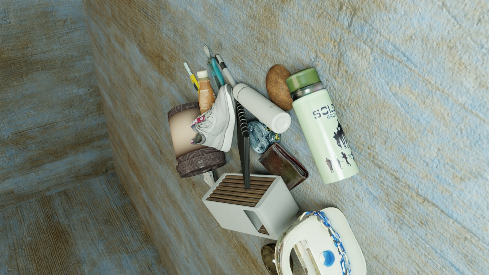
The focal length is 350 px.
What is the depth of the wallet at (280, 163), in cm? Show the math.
Edges: (265, 151), (301, 182)
True span across the line of sight ≈ 12.2 cm
Apparent span = √((301 - 265)² + (182 - 151)²) = 48 px
Depth = focal length × true span / apparent span = 350 × 12.2 / 48 = 89.0 cm
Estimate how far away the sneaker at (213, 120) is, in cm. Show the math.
Edges: (228, 83), (216, 149)
True span across the line of sight ≈ 19.8 cm
Apparent span = √((228 - 216)² + (149 - 83)²) = 67 px
Depth = focal length × true span / apparent span = 350 × 19.8 / 67 = 103.4 cm
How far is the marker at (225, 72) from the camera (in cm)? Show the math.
Edges: (216, 54), (234, 86)
True span across the line of sight ≈ 10.6 cm
Apparent span = √((234 - 216)² + (86 - 54)²) = 37 px
Depth = focal length × true span / apparent span = 350 × 10.6 / 37 = 100.3 cm
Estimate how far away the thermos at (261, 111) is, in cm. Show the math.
Edges: (232, 88), (288, 127)
True span across the line of sight ≈ 17.1 cm
Apparent span = √((288 - 232)² + (127 - 88)²) = 68 px
Depth = focal length × true span / apparent span = 350 × 17.1 / 68 = 88.0 cm
